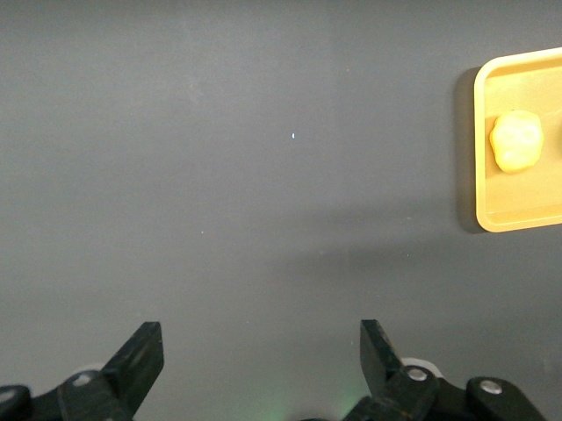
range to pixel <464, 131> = 529 millimeters
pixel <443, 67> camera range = 507 millimeters
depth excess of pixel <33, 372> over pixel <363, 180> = 88 millimeters
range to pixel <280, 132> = 530 millimeters
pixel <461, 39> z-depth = 498 millimeters
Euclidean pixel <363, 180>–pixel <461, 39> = 249 millimeters
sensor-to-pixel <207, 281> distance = 590 millimeters
